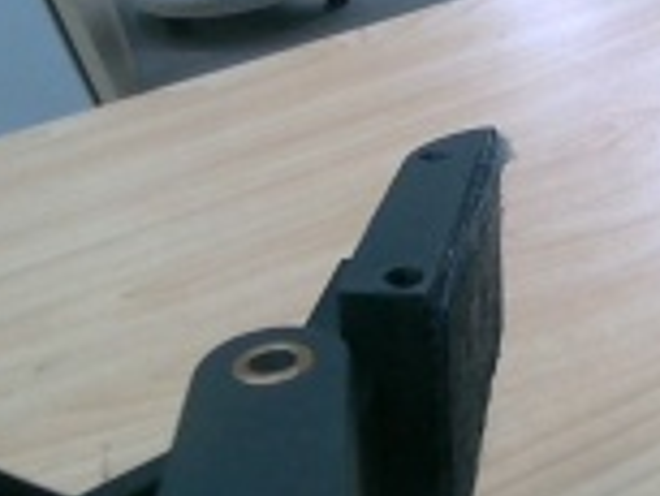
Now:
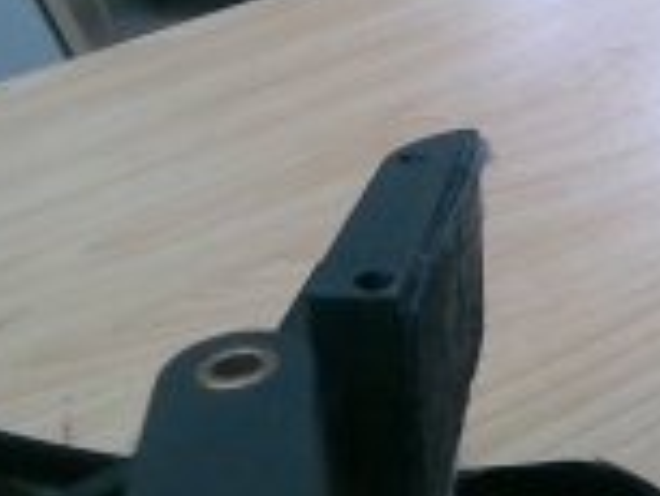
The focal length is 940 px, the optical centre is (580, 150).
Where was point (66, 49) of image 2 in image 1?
[94, 92]
